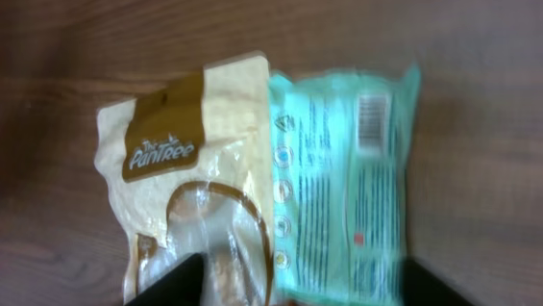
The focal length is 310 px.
### Looking at this wrist camera image, in which direction, left or right, would the barcode have to be shifted to sit in line with the gripper?
left

### Does going left move the gripper toward the teal plastic packet? Yes or no?
no

### Advancing 0.044 m: do the gripper fingertips stop short of the teal plastic packet? Yes or no?
yes

